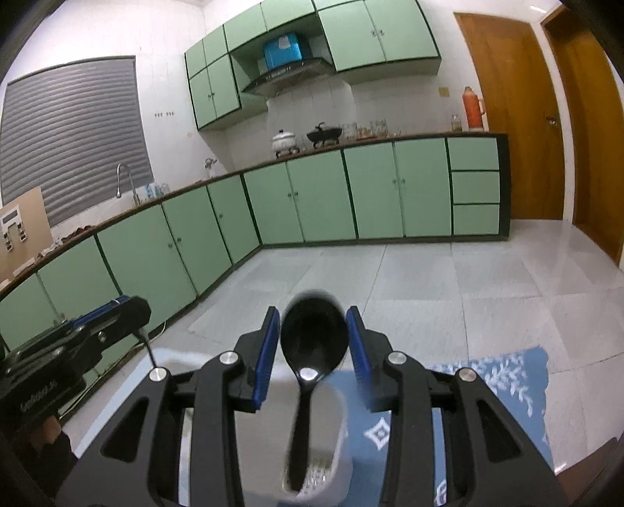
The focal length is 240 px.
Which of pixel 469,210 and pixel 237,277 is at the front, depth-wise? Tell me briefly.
Pixel 469,210.
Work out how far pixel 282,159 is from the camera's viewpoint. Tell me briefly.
1.8 metres or so.
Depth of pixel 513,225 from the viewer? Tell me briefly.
Estimated at 1.5 metres.
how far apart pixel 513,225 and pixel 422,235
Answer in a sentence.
They're about 1.0 metres apart.
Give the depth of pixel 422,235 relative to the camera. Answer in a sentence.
I'd say 1.6 metres.
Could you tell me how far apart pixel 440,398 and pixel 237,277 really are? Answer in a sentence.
That's roughly 1.9 metres.
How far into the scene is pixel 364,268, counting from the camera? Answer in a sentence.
Pixel 364,268 sits about 1.5 metres away.
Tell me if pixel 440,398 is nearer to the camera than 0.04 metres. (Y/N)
N
